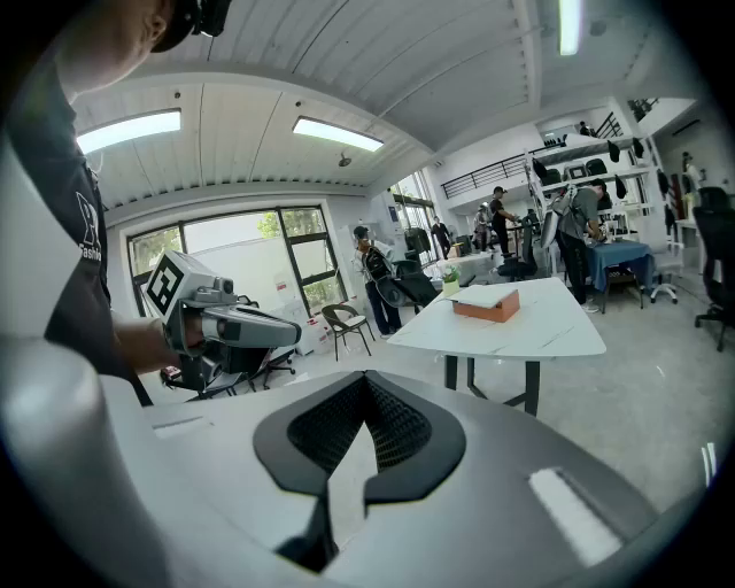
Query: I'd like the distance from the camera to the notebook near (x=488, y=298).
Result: 1.8 feet
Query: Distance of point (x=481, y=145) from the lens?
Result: 16.2 feet
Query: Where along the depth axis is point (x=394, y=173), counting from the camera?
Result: 10.8 feet
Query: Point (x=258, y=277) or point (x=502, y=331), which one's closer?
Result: Point (x=502, y=331)
